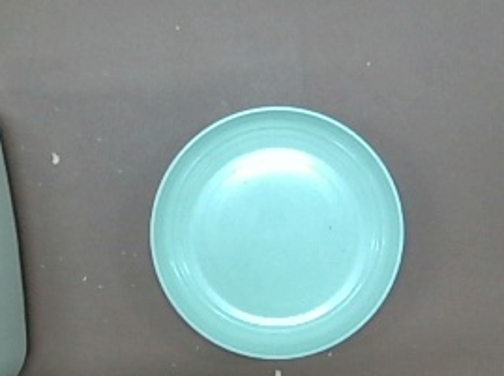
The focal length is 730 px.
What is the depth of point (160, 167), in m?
0.591
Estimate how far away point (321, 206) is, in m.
0.584
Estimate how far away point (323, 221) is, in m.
0.585
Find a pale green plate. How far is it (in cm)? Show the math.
Pixel: (276, 234)
Edges: (187, 322), (365, 144)
Span in pixels = √((365 − 187)² + (322 − 144)²) = 252 px
Real span ≈ 19.8 cm
Distance from the camera = focal length × real span / span in pixels = 730 × 19.8 / 252 = 57.4 cm
